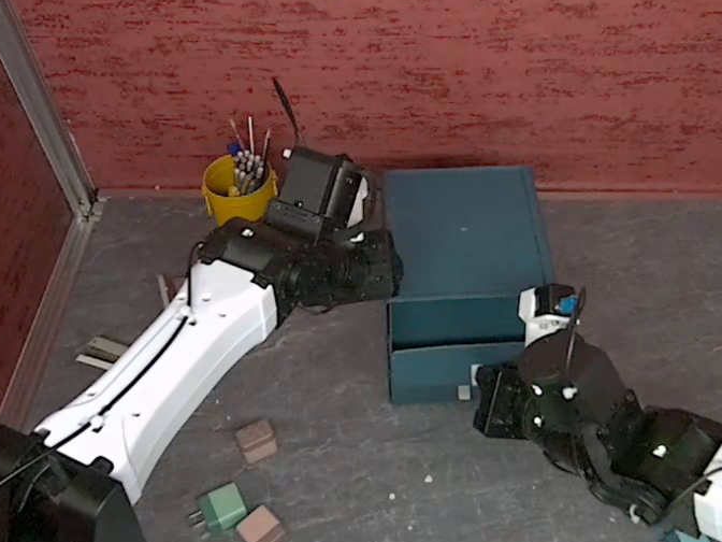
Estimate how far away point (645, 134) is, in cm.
118.4
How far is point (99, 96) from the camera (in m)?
1.12
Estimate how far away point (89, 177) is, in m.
1.25
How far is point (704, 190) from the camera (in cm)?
128.1
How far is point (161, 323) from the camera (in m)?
0.54
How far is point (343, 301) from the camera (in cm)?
76.4
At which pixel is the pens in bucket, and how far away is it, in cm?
(247, 147), 112.2 cm
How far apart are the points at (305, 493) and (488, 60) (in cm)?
61.8
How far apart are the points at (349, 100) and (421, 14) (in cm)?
17.6
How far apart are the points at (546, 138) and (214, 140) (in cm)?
50.5
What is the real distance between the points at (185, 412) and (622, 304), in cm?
73.6
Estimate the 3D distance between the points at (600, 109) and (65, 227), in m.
0.86
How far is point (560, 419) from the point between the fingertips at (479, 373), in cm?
20.6
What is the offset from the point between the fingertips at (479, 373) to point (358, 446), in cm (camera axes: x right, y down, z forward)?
-13.8, 11.2, 16.0
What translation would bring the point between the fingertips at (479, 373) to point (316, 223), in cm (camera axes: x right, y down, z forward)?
-14.7, -14.6, -16.2
